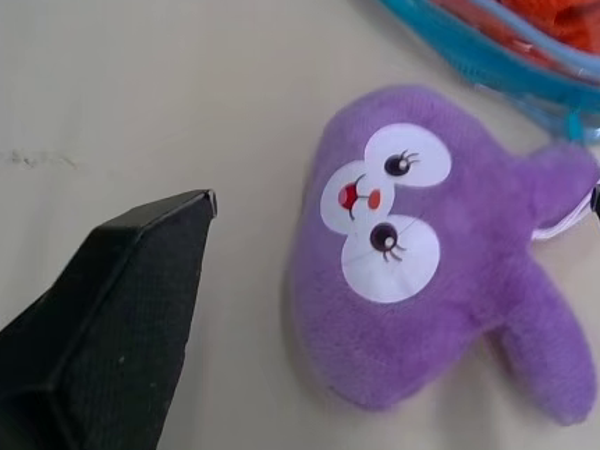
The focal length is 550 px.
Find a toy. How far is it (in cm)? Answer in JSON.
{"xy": [414, 264], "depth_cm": 14.1}
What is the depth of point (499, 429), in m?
0.153
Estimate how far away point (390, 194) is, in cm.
14.9
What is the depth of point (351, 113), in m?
0.171
